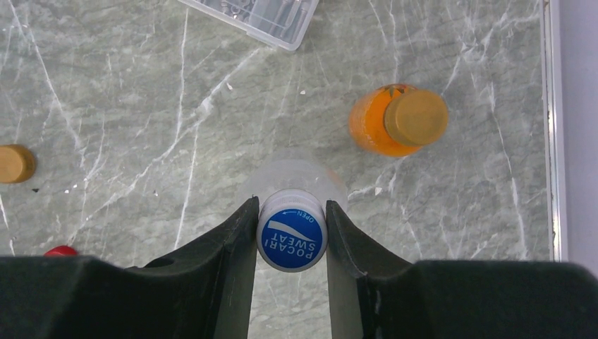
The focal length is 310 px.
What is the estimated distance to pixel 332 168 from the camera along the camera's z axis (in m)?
0.334

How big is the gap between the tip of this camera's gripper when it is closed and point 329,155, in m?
0.189

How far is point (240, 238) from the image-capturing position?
0.100 metres

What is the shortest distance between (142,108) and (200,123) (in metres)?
0.062

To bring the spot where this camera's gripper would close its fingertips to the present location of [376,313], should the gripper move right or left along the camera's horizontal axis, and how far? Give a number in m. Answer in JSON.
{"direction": "right", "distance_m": 0.018}

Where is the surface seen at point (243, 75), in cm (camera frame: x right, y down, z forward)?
(-6.4, -9.7, 32.0)

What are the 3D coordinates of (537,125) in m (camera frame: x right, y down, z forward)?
(0.262, -0.048, 0.340)

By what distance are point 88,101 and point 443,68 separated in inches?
14.83

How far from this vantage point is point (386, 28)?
0.322 meters

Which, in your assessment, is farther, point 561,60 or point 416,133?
point 561,60

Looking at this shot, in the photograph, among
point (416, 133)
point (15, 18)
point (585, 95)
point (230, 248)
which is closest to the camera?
point (230, 248)

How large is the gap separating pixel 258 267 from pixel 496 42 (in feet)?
1.173

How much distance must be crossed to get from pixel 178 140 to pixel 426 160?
270mm

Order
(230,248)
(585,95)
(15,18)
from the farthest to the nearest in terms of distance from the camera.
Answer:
(585,95) > (15,18) > (230,248)

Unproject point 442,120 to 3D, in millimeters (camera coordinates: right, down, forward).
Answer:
(97, -33, 213)

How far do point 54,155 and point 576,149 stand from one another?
583 mm

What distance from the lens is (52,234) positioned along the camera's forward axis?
1.074 feet

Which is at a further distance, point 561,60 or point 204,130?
point 561,60

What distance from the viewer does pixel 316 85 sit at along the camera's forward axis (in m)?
0.324

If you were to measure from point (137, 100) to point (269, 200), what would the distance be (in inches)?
10.19

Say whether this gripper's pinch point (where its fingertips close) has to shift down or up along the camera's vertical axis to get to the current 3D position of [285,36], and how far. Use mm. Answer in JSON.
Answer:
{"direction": "up", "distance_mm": 139}

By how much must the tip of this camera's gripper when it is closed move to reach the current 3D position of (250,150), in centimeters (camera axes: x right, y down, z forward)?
(-5.2, -3.7, 17.9)

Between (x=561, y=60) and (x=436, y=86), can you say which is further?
(x=561, y=60)

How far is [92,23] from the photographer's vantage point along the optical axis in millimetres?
308

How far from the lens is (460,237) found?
0.348 m

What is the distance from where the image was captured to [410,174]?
0.338m

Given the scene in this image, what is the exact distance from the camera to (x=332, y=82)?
0.325 metres
